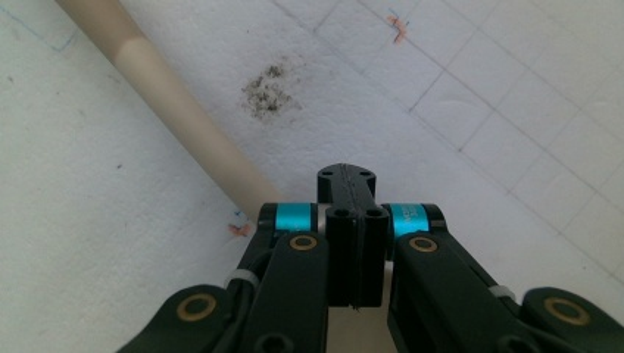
1. What depth does the camera see the spot at (334, 112) at in m? Round it.
Approximately 0.12 m.
2. Which object has the greater depth, the spot at (8, 249) or the spot at (305, 291)?
The spot at (8, 249).
3. please estimate depth for the spot at (309, 46)
Use m. Round it.
Approximately 0.12 m.
4. what is distance of the spot at (89, 108) to the camera
Use m. Round it.
Approximately 0.13 m.
5. What's the depth to the spot at (239, 241) in m? Round it.
Approximately 0.13 m.
